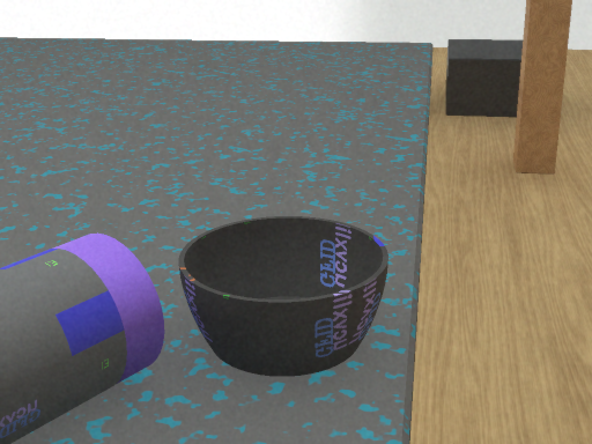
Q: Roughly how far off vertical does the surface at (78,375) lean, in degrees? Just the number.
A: 5
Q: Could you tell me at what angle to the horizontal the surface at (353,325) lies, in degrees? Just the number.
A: 75
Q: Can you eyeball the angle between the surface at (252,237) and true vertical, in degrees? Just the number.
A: 7
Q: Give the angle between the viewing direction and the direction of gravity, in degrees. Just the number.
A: 68
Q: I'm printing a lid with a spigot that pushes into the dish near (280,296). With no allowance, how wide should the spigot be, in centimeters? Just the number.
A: 6.6
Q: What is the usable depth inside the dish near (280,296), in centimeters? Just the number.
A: 2.9
